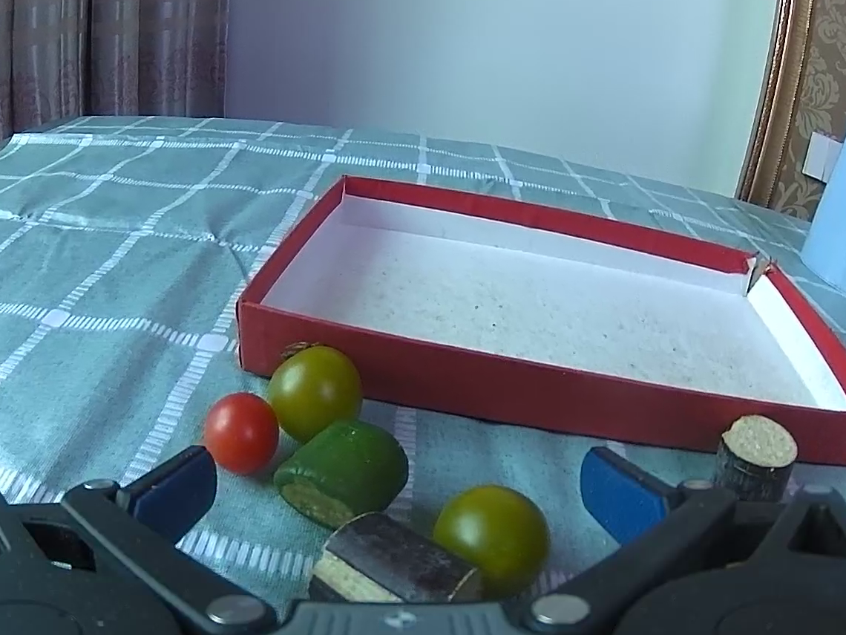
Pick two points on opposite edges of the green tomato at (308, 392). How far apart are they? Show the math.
Physical size ≈ 3.2 cm
Opposite edges: (274, 410), (356, 370)
Size in pixels = √((356 - 274)² + (410 - 370)²) = 91 px
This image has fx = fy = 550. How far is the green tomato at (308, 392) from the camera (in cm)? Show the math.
Distance from the camera = focal length · physical size / size in pixels = 550 · 3.2 / 91 = 19.3 cm
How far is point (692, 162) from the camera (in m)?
1.02
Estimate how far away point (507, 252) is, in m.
0.36
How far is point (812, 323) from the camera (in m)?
0.28
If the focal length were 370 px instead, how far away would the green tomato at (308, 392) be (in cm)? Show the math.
Distance from the camera = focal length · physical size / size in pixels = 370 · 3.2 / 91 = 13.0 cm
